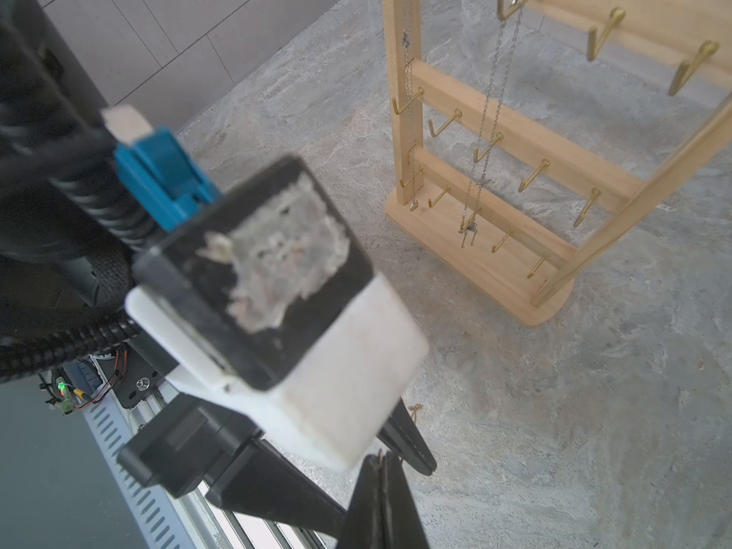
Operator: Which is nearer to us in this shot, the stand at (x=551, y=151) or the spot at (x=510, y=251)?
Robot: the stand at (x=551, y=151)
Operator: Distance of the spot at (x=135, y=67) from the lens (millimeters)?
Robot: I'd estimate 561 millimeters.
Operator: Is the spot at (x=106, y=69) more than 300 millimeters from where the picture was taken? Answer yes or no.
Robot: Yes.
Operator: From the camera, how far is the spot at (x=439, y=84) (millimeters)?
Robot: About 261 millimeters.
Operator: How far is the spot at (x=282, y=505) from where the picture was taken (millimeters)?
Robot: About 121 millimeters.
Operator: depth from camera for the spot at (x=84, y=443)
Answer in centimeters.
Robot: 39.0 centimeters or so.
